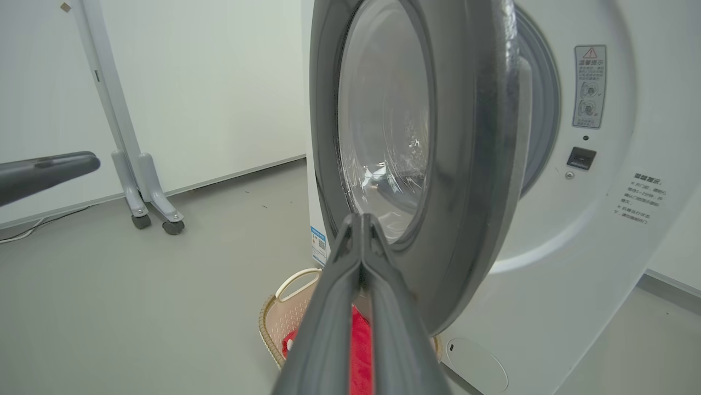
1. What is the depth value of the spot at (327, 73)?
From where the picture was taken, the spot at (327, 73) is about 38.2 cm away.
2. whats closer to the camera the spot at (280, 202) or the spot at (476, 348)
Comparing how far the spot at (280, 202) and the spot at (476, 348) are from the camera, the nearer is the spot at (476, 348).
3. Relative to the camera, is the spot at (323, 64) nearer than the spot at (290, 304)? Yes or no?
yes
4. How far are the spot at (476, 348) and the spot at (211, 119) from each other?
A string stretched from the spot at (476, 348) to the spot at (211, 119) would measure 101.7 cm.
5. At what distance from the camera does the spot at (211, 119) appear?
As far as I can tell, the spot at (211, 119) is 96.5 cm from the camera.
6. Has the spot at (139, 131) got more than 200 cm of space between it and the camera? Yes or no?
no
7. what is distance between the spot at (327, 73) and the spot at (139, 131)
As the crow flies, the spot at (327, 73) to the spot at (139, 131) is 77.7 cm.
